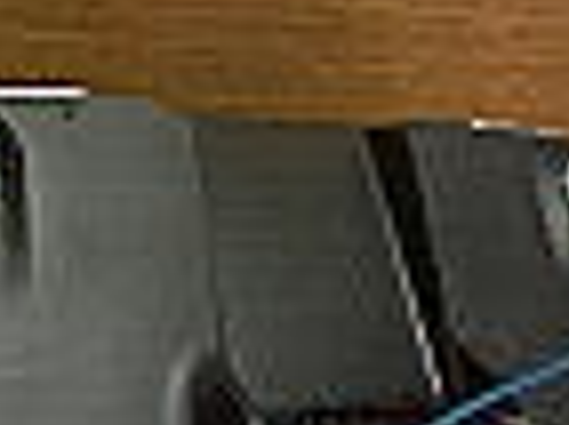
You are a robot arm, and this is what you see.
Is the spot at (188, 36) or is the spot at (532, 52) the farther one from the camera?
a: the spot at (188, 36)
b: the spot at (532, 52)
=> b: the spot at (532, 52)
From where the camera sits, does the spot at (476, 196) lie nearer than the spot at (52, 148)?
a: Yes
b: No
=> b: No
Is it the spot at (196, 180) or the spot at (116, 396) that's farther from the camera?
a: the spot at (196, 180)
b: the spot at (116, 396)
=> a: the spot at (196, 180)
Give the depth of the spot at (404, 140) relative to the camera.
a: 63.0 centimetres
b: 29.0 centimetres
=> a: 63.0 centimetres
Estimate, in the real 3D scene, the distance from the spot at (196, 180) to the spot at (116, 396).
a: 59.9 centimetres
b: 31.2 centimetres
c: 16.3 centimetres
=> c: 16.3 centimetres
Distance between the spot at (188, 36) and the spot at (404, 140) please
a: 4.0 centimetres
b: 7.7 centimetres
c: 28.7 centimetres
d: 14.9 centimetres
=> c: 28.7 centimetres
